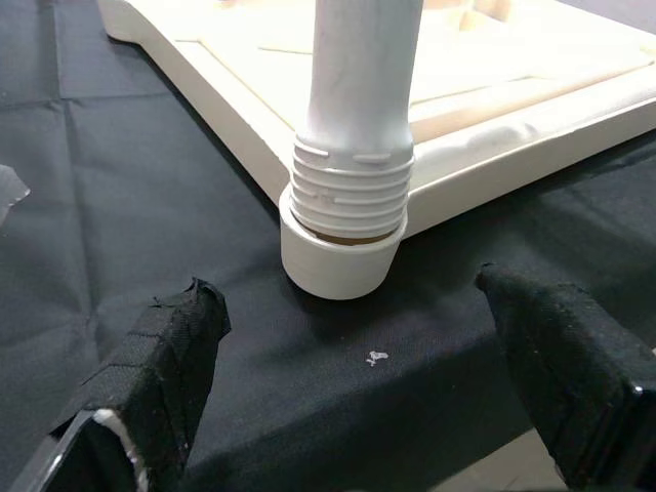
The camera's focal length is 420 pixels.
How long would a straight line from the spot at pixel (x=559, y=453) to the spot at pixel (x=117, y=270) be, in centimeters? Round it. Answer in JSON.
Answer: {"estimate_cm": 17}
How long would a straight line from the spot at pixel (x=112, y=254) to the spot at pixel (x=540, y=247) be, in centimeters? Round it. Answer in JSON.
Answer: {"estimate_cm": 21}
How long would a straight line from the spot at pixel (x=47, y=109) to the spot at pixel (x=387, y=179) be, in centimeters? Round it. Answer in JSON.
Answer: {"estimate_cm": 25}
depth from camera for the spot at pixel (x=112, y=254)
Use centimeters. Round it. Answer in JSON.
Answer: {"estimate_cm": 18}
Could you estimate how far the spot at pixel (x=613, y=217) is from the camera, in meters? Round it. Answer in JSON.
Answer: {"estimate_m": 0.24}
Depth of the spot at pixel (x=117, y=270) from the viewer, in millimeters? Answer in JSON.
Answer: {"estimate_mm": 179}
